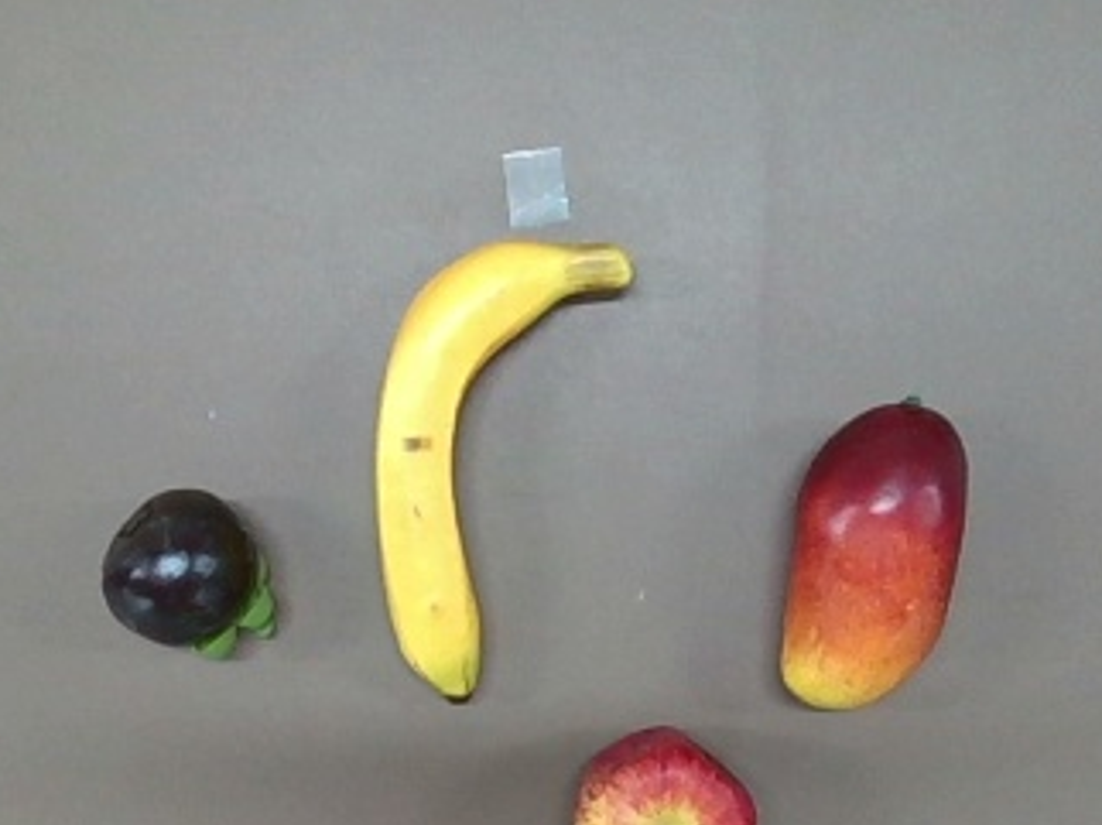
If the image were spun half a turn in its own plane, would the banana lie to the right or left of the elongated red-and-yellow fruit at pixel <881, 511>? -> right
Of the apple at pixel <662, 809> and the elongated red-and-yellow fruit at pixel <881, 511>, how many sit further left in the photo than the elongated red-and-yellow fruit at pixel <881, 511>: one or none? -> one
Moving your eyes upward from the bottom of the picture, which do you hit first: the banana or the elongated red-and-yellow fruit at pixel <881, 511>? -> the elongated red-and-yellow fruit
